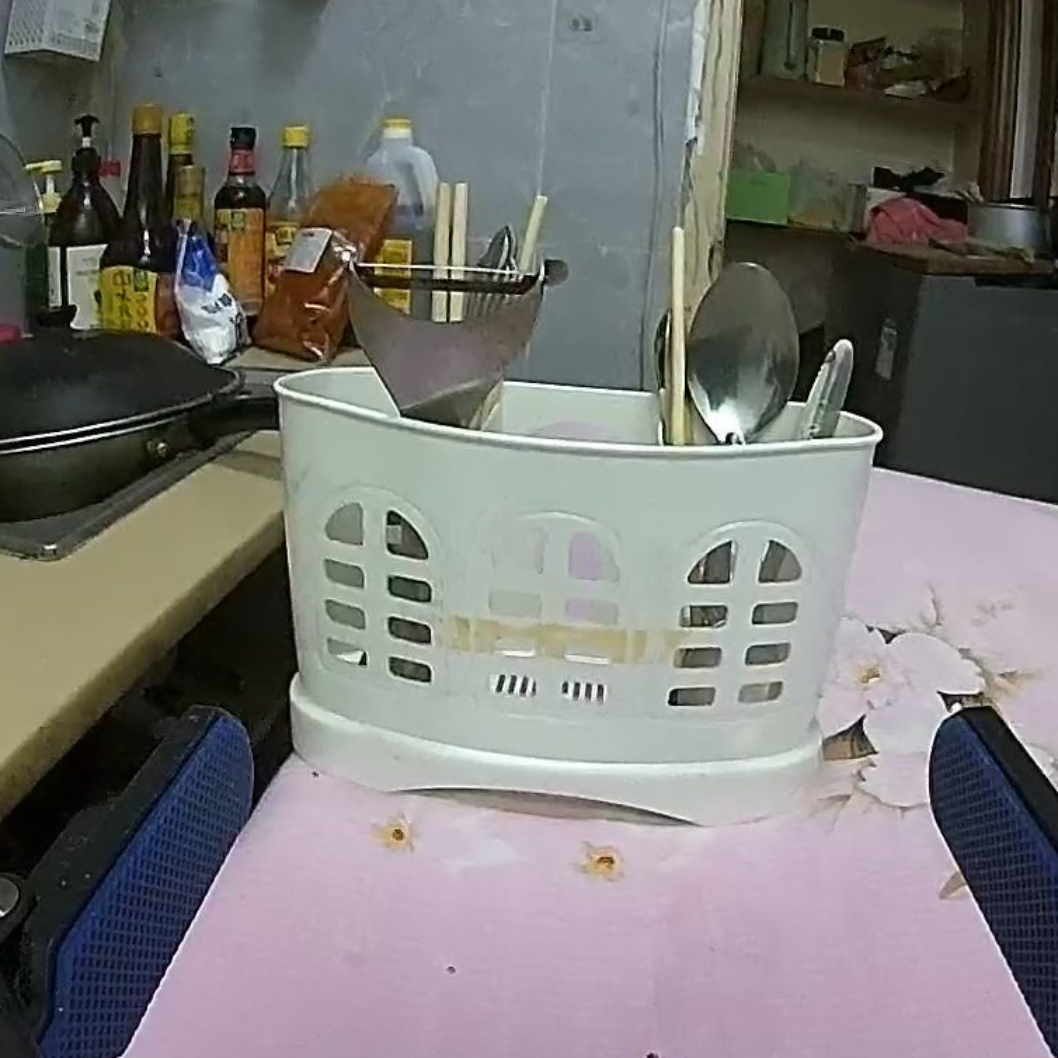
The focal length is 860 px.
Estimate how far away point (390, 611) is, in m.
0.254
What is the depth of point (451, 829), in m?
0.254
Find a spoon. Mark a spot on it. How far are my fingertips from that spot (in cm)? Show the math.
Where the fingertips would meet: at (581, 701), depth: about 13.1 cm
Spoon: at (744, 344), depth: about 27.9 cm
Ahead = object depth - fingertip depth = 27.9 - 13.1 = 14.8 cm
Right of the fingertips: about 5.3 cm
Down from the fingertips: about -7.8 cm
Straight-line distance = sqrt(ahead^2 + right^2 + down^2) = sqrt(14.8^2 + 5.3^2 + (-7.8)^2) = 17.5 cm
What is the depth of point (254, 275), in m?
0.926
